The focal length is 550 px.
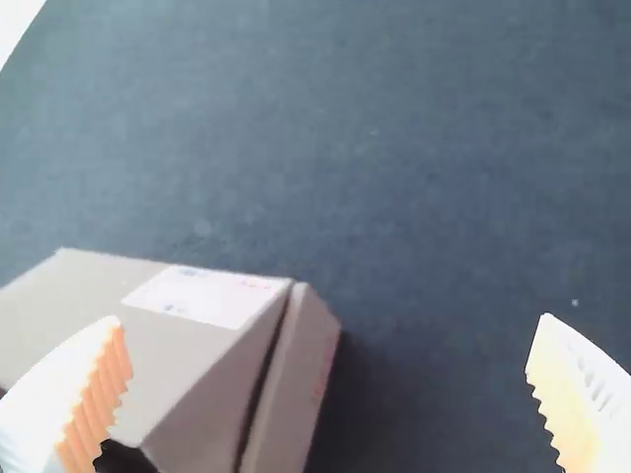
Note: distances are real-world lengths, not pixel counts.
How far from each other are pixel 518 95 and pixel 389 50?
118mm

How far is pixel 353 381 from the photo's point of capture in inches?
12.80

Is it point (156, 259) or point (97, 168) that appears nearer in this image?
point (156, 259)

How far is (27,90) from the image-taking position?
0.57 meters

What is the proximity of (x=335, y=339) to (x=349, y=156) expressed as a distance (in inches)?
5.55

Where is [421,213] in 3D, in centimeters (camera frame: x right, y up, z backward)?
(6.6, 2.4, -36.1)

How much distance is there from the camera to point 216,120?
44.6cm

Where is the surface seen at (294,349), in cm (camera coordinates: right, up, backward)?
(-1.4, -5.0, -26.6)

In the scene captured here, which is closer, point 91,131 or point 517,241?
point 517,241

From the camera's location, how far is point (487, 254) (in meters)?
0.34

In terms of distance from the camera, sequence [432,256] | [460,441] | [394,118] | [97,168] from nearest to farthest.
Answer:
[460,441], [432,256], [394,118], [97,168]

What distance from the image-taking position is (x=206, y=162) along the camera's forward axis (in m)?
0.43

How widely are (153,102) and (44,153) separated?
0.14 metres

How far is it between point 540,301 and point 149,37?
478 millimetres

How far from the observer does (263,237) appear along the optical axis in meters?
0.38

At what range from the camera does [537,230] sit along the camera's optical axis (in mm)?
335

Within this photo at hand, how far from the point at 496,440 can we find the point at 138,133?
0.39 metres

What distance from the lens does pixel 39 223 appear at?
1.500 ft

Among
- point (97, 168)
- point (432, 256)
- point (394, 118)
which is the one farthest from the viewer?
point (97, 168)

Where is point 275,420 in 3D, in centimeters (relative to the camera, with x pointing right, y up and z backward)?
(-2.3, -8.4, -25.4)

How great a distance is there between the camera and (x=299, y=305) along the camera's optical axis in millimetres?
266

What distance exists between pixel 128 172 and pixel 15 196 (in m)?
0.16

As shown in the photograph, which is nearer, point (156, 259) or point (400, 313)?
point (400, 313)
